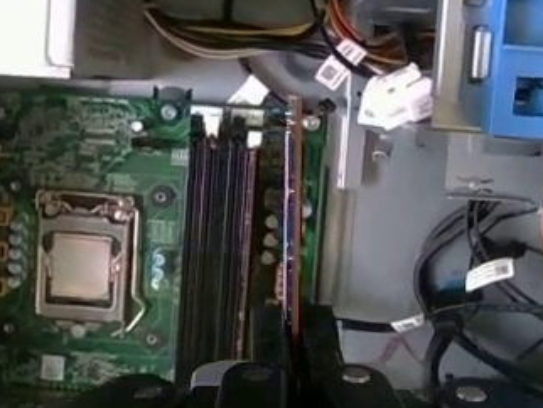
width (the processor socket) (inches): 2.0
